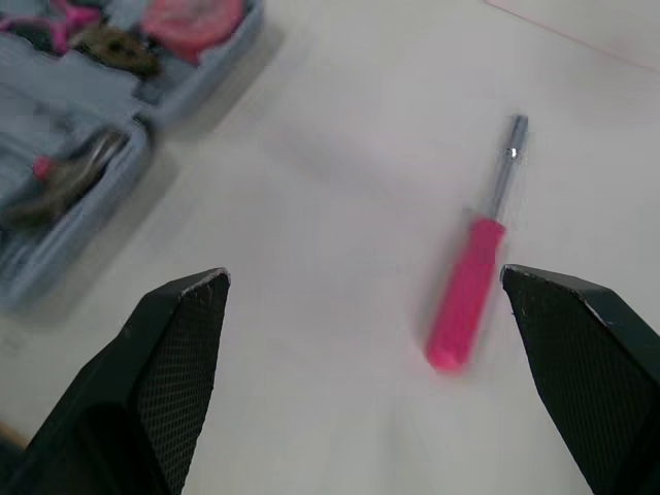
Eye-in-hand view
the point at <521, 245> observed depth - 0.22 meters
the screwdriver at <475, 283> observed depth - 0.20 meters
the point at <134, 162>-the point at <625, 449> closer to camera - the point at <625, 449>
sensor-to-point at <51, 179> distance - 0.21 meters
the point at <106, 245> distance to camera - 0.21 meters
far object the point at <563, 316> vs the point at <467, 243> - the point at <467, 243>
